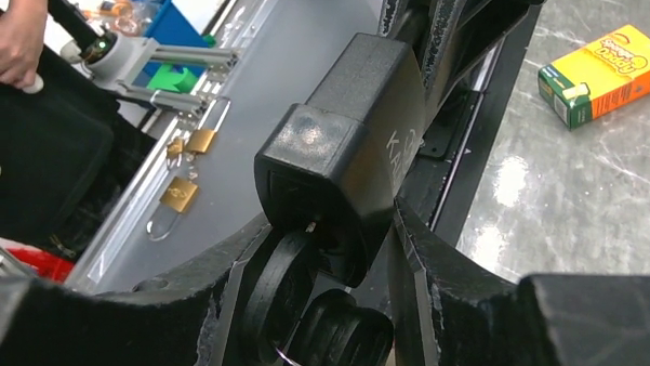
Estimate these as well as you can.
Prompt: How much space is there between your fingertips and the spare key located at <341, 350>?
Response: Around 0.064 meters to the spare key located at <341, 350>.

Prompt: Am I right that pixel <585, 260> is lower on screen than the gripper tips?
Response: Yes.

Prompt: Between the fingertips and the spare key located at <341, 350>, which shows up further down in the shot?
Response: In the shot, the spare key located at <341, 350> appears further down.

